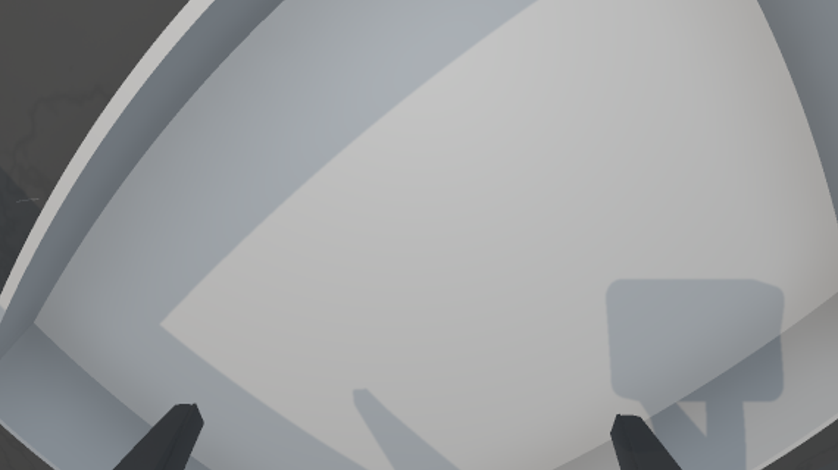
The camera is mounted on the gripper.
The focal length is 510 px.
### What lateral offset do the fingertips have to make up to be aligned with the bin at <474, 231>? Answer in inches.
Right: 0.8 inches.

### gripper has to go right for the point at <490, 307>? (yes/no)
Yes.

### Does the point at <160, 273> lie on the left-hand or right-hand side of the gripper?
Left.

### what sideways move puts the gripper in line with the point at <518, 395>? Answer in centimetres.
Right: 4.1 centimetres.

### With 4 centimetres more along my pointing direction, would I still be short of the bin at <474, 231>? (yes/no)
Yes.

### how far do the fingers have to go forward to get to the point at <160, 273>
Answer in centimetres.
6.2 centimetres.

